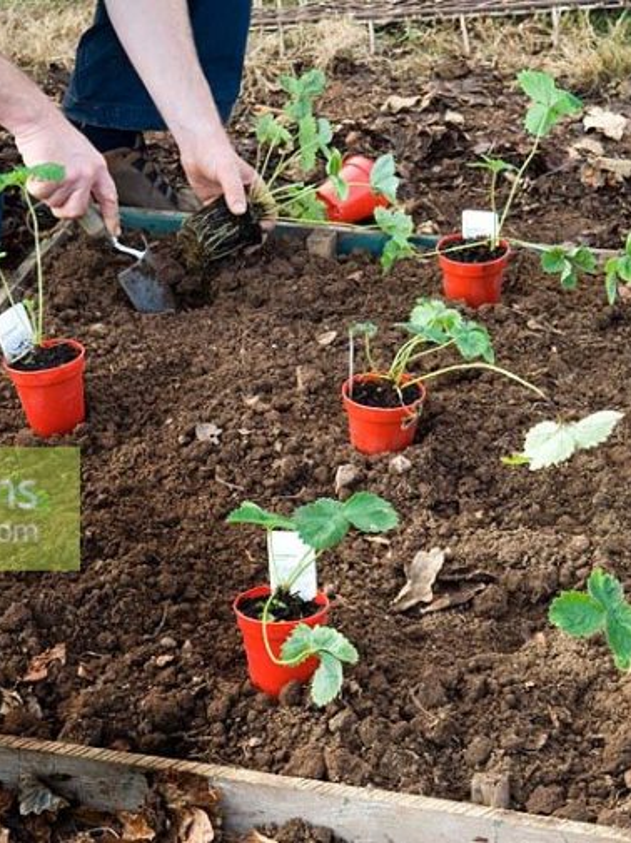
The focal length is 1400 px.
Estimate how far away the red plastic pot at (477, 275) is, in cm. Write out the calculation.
Edge pixels: (458, 234), (458, 303)
Actual span: about 16.7 cm
Span in pixels = 303 - 234 = 69 px
Distance from the camera = focal length * actual span / span in pixels = 1400 * 16.7 / 69 = 338.8 cm
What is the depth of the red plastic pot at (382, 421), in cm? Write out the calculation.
Edge pixels: (341, 397), (425, 397)
Actual span: about 17.0 cm
Span in pixels = 425 - 341 = 84 px
Distance from the camera = focal length * actual span / span in pixels = 1400 * 17.0 / 84 = 283.3 cm
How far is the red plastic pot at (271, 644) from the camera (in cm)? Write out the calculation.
Edge pixels: (268, 585), (268, 695)
Actual span: about 17.6 cm
Span in pixels = 695 - 585 = 110 px
Distance from the camera = focal length * actual span / span in pixels = 1400 * 17.6 / 110 = 224.0 cm
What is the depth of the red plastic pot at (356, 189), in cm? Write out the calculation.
Edge pixels: (346, 158), (367, 221)
Actual span: about 18.5 cm
Span in pixels = sqrt((367 - 346)^2 + (221 - 158)^2) = 66 px
Distance from the camera = focal length * actual span / span in pixels = 1400 * 18.5 / 66 = 392.4 cm
